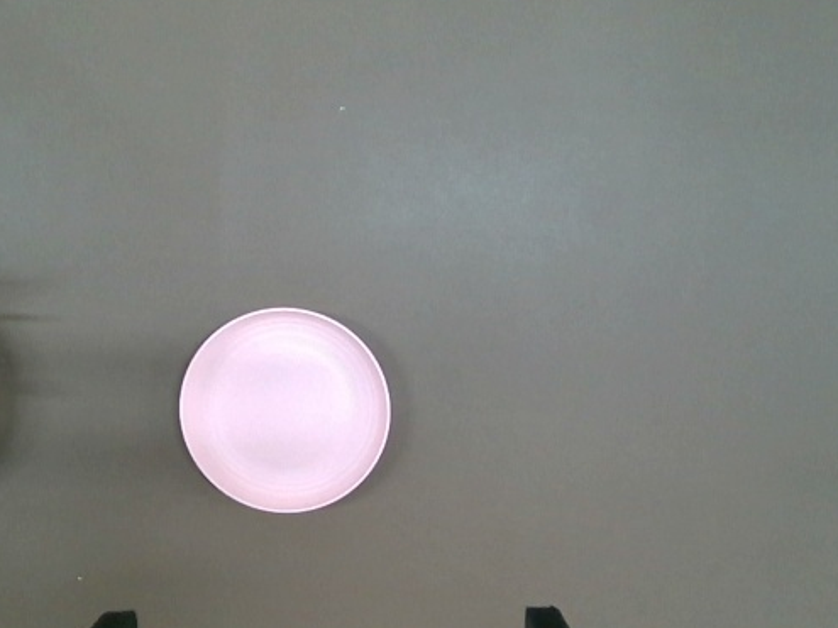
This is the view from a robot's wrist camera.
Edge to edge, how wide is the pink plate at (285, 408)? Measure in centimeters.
about 19.9 cm
